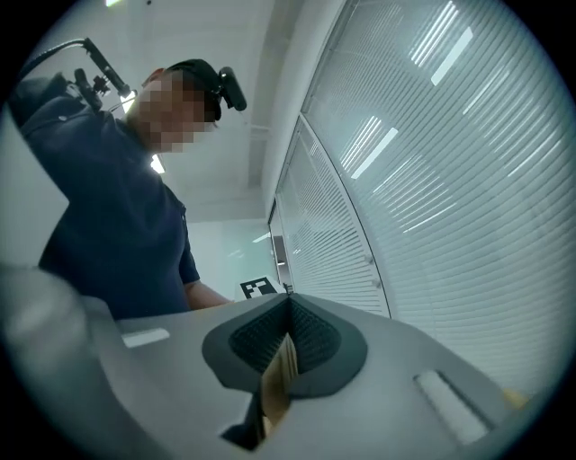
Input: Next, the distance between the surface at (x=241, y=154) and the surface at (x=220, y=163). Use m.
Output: 0.477 metres
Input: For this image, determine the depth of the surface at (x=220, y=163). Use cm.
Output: 239.9 centimetres
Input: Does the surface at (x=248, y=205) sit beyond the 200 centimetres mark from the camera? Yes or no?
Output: yes
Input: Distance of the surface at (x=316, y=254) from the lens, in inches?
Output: 37.6 inches
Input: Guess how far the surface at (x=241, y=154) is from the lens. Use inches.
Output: 91.4 inches
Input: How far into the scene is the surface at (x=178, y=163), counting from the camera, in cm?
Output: 205.8 centimetres
